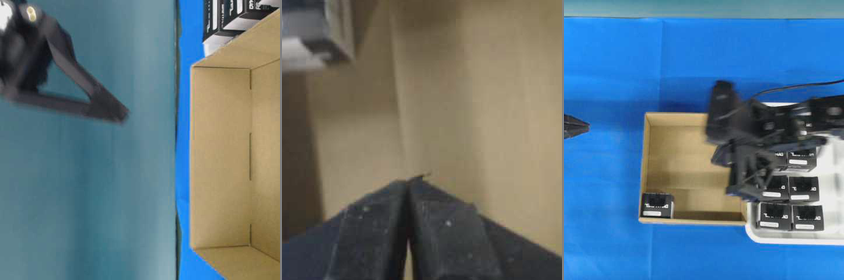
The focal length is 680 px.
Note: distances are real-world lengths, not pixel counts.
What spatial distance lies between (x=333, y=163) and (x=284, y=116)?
0.036m

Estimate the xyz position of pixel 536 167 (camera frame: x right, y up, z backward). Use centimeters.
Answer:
(5.8, -1.4, -34.4)

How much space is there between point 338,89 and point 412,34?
0.048 metres

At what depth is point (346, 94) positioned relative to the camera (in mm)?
354

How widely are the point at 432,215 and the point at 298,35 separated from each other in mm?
199

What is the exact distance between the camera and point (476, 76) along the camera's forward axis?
0.351 m

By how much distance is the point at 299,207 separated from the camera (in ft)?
1.146

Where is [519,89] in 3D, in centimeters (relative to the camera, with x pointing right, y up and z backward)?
(4.9, 2.6, -34.9)

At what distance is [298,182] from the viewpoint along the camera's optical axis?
35.1 centimetres

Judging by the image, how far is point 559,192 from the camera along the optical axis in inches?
13.49

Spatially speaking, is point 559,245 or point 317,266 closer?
point 317,266

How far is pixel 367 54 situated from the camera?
356 millimetres

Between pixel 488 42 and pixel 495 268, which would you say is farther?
pixel 488 42

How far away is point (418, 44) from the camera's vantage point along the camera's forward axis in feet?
1.164

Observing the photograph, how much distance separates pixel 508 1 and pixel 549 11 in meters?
0.021

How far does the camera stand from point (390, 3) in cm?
35.8

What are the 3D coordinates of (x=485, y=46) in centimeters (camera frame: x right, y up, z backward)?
(3.2, 4.8, -35.2)

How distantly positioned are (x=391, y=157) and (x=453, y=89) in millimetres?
47

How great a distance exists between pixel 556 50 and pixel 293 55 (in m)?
0.131

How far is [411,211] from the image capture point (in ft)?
0.471

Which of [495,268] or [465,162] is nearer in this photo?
[495,268]
